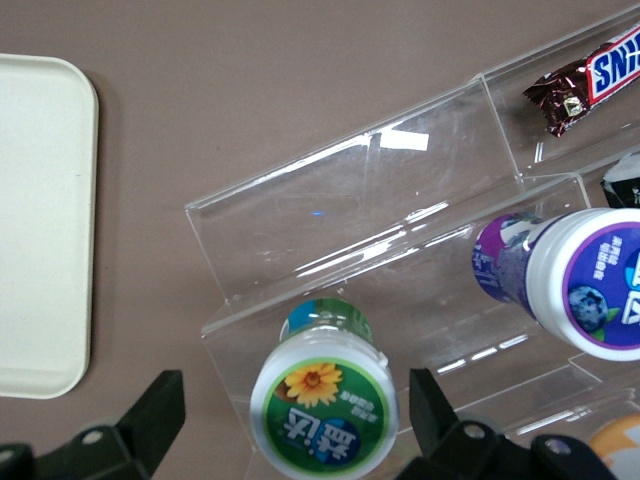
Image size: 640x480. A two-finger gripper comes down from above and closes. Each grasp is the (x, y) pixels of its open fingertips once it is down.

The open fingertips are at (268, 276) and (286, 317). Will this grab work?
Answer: Yes

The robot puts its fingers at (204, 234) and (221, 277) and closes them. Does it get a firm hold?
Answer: No

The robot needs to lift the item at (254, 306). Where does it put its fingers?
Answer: [[254, 282], [272, 324]]

